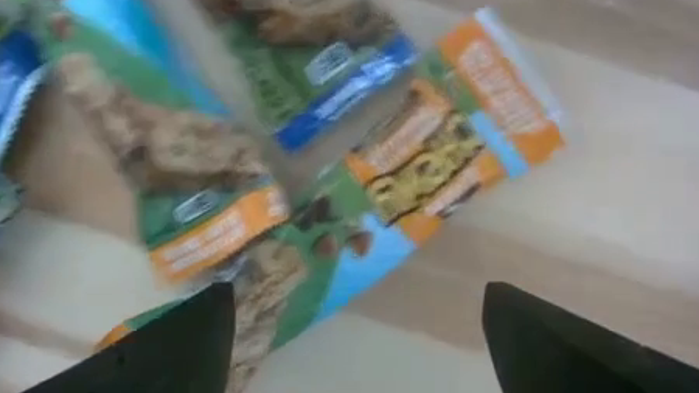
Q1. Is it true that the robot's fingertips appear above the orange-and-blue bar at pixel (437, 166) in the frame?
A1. No.

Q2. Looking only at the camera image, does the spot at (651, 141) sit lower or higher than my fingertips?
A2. In the camera image, the spot at (651, 141) appears higher than the fingertips.

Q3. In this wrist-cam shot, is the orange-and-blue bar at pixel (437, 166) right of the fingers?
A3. yes

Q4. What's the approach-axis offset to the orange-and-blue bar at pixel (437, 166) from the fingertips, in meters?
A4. The orange-and-blue bar at pixel (437, 166) is 0.029 m ahead.

